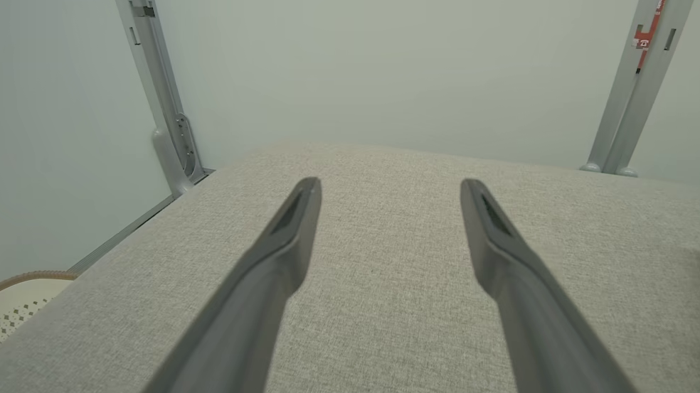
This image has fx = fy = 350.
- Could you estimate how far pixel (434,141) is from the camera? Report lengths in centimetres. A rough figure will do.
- roughly 74 centimetres
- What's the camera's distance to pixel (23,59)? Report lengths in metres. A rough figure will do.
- roughly 0.55 metres
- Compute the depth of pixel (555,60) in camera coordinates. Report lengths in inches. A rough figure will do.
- roughly 23 inches
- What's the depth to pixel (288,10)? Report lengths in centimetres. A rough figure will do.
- roughly 69 centimetres
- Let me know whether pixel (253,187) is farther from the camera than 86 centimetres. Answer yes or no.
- no
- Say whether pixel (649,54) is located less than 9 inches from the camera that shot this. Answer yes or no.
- no
